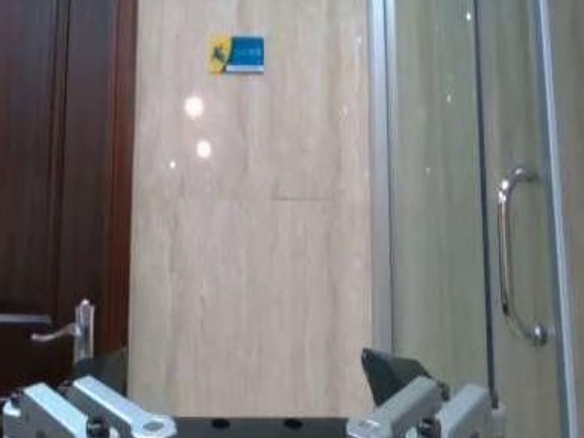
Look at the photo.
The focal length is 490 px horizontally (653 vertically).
<question>So how far away from us is the spot at pixel (158, 176) in this picture?
1) 606 mm
2) 980 mm
3) 2562 mm
4) 1584 mm</question>
<answer>2</answer>
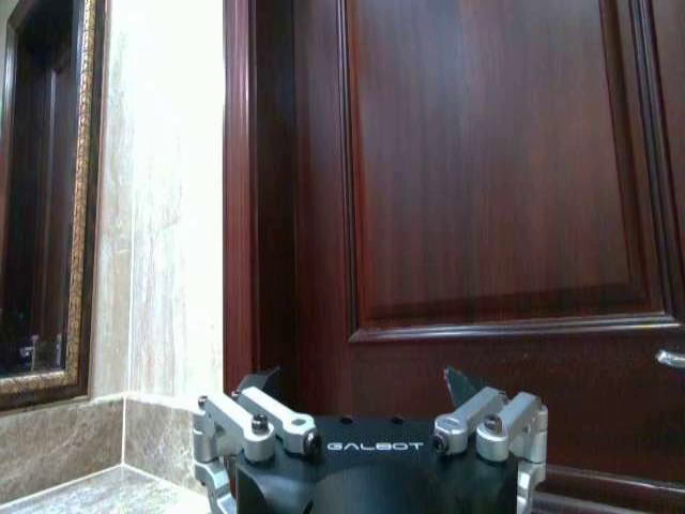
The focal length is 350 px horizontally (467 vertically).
<question>So how far away from us is the spot at pixel (485, 137) in this picture?
1) 499 mm
2) 857 mm</question>
<answer>1</answer>
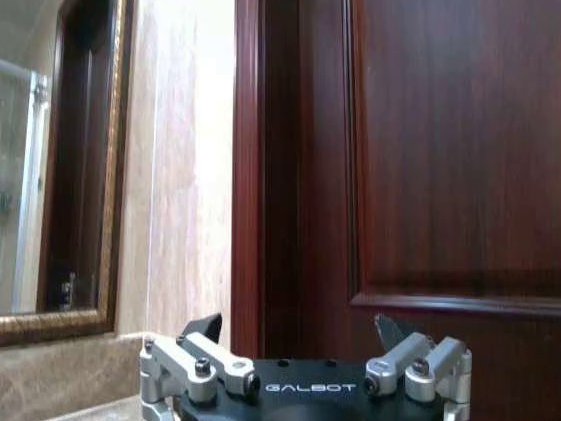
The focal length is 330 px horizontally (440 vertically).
<question>So how far away from us is the spot at pixel (447, 64) in this picture?
1) 498 mm
2) 315 mm
3) 199 mm</question>
<answer>1</answer>
